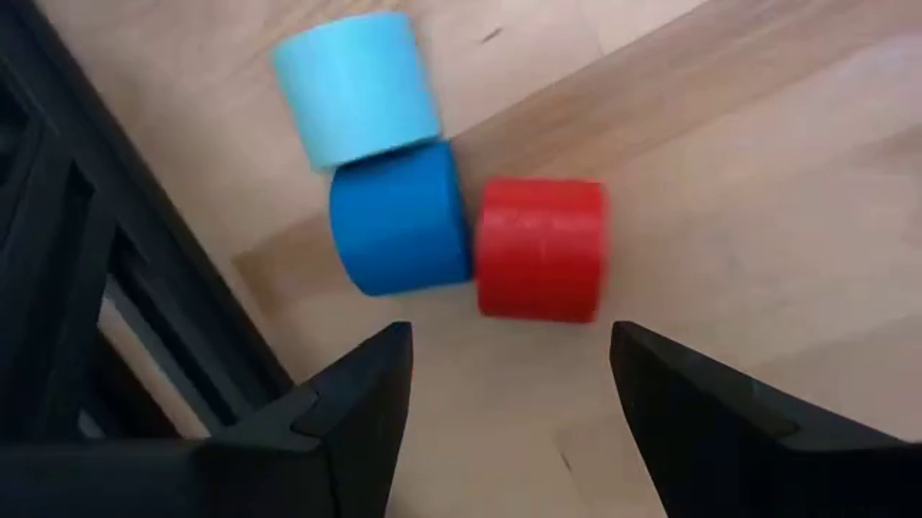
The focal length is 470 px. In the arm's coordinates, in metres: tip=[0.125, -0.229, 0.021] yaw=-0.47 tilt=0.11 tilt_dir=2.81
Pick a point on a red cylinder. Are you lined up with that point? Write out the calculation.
Red cylinder: pixel (542, 229)
Spot straight below the gripper: (509, 324)
Offset right in the picture ~ 0.006 m
Offset up in the picture ~ 0.026 m
Picture right, in the arm's axes = (cos(yaw), sin(yaw)) = (cos(-0.47), sin(-0.47)) = (0.892, -0.453)
Picture up, in the arm's axes = (-sin(yaw), cos(yaw)) = (0.453, 0.892)
Move = offset right * picture right + offset up * picture up = 0.006 * (0.892, -0.453) + 0.026 * (0.453, 0.892) = (0.017, 0.020) m
New position = tip + move = (0.125, -0.229) + (0.017, 0.020) = (0.142, -0.209) m
Length of the move = sqrt(0.017**2 + 0.020**2) = 0.026 m
Lined up (within 0.02 m)? 0.026 >= 0.02, so no
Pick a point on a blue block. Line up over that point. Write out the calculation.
Blue block: pixel (401, 235)
Spot straight below the gripper: (509, 324)
Offset right in the picture ~ -0.027 m
Offset up in the picture ~ 0.024 m
Picture right, in the arm's axes = (cos(yaw), sin(yaw)) = (cos(-0.47), sin(-0.47)) = (0.892, -0.453)
Picture up, in the arm's axes = (-sin(yaw), cos(yaw)) = (0.453, 0.892)
Move = offset right * picture right + offset up * picture up = -0.027 * (0.892, -0.453) + 0.024 * (0.453, 0.892) = (-0.013, 0.034) m
New position = tip + move = (0.125, -0.229) + (-0.013, 0.034) = (0.112, -0.195) m
Length of the move = sqrt((-0.013)**2 + 0.034**2) = 0.036 m
Already lined up (within 0.02 m)? 0.036 >= 0.02, so no
